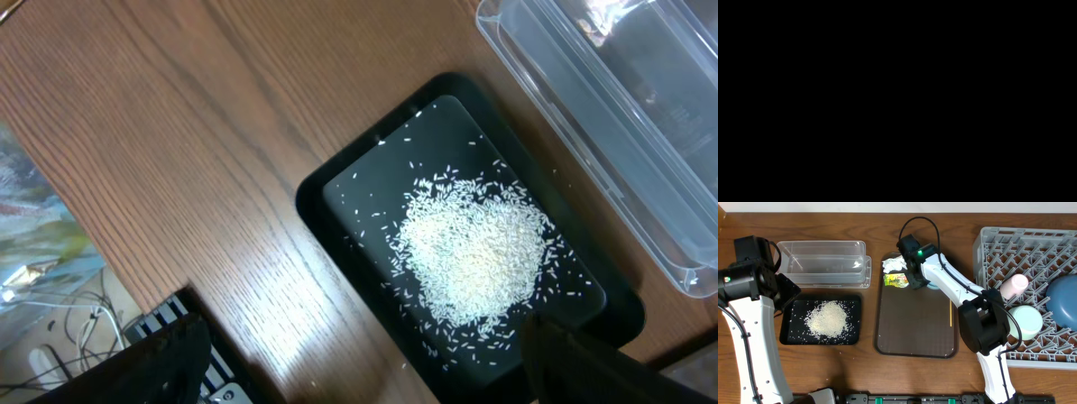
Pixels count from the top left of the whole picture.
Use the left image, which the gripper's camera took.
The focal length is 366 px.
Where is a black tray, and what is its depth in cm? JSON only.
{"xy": [338, 191], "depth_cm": 35.7}
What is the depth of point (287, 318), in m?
0.373
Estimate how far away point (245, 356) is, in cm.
38.2
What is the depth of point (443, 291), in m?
0.350
